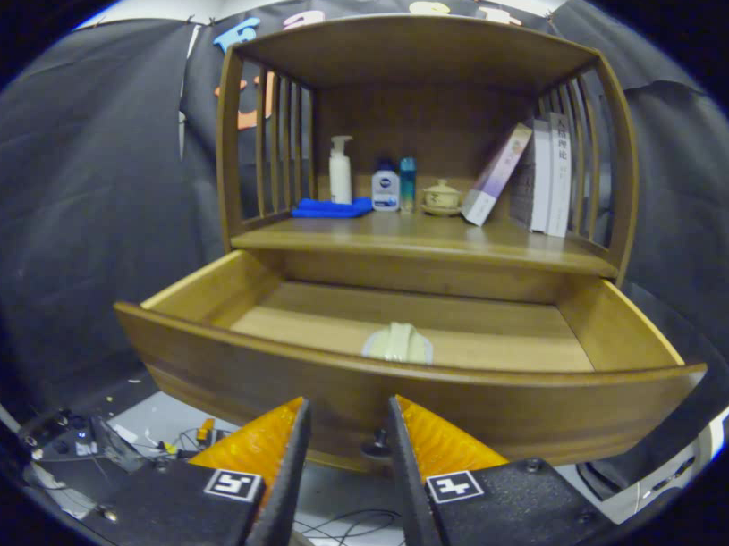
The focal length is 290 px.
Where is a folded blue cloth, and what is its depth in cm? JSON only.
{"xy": [332, 207], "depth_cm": 53.4}
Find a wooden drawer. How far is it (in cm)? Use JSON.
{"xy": [402, 385], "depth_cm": 13.6}
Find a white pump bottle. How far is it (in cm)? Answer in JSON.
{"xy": [340, 170], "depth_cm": 56.0}
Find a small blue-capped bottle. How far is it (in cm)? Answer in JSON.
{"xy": [385, 187], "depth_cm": 59.3}
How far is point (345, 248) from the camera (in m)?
0.336
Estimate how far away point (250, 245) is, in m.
0.375
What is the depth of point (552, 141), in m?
0.339
